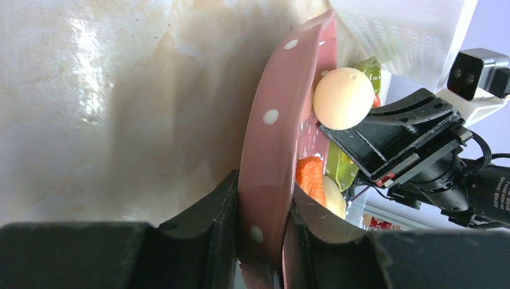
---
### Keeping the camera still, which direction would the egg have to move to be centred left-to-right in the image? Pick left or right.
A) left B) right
A

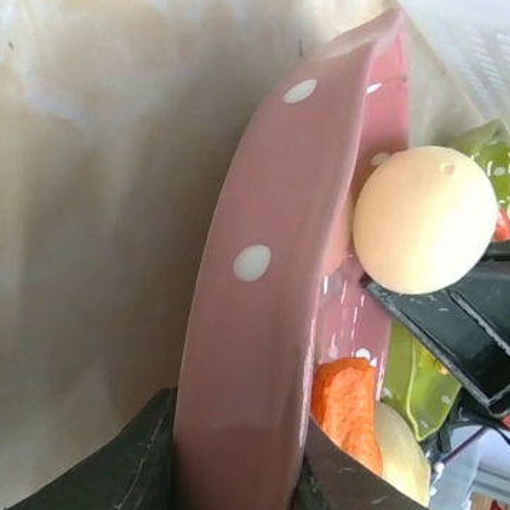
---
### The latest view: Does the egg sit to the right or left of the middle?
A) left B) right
B

